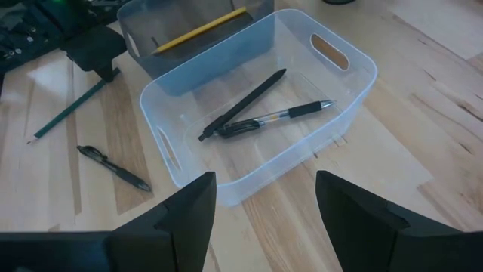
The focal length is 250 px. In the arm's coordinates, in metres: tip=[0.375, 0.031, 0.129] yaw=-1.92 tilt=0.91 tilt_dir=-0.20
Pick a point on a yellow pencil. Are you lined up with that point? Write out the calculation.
Yellow pencil: pixel (182, 38)
Going straight down, the gripper lands at: (283, 234)
Gap right in the picture ~ -0.139 m
Gap up in the picture ~ 0.309 m
Picture right, in the arm's axes = (cos(yaw), sin(yaw)) = (cos(-1.92), sin(-1.92)) = (-0.342, -0.940)
Picture up, in the arm's axes = (-sin(yaw), cos(yaw)) = (0.940, -0.342)
Move = gap right * picture right + gap up * picture up = -0.139 * (-0.342, -0.940) + 0.309 * (0.940, -0.342) = (0.338, 0.025) m
Target = tip + move = (0.375, 0.031) + (0.338, 0.025) = (0.713, 0.056) m
Distance to move = sqrt(0.338**2 + 0.025**2) = 0.339 m
Lined up (within 0.02 m)? 0.339 >= 0.02, so no
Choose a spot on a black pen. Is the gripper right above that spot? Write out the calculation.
Black pen: pixel (87, 150)
Going straight down, the gripper lands at: (283, 234)
Gap right in the picture ~ -0.247 m
Gap up in the picture ~ 0.111 m
Picture right, in the arm's axes = (cos(yaw), sin(yaw)) = (cos(-1.92), sin(-1.92)) = (-0.342, -0.940)
Picture up, in the arm's axes = (-sin(yaw), cos(yaw)) = (0.940, -0.342)
Move = gap right * picture right + gap up * picture up = -0.247 * (-0.342, -0.940) + 0.111 * (0.940, -0.342) = (0.189, 0.194) m
Target = tip + move = (0.375, 0.031) + (0.189, 0.194) = (0.564, 0.225) m
Distance to move = sqrt(0.189**2 + 0.194**2) = 0.271 m
Lined up (within 0.02 m)? 0.271 >= 0.02, so no
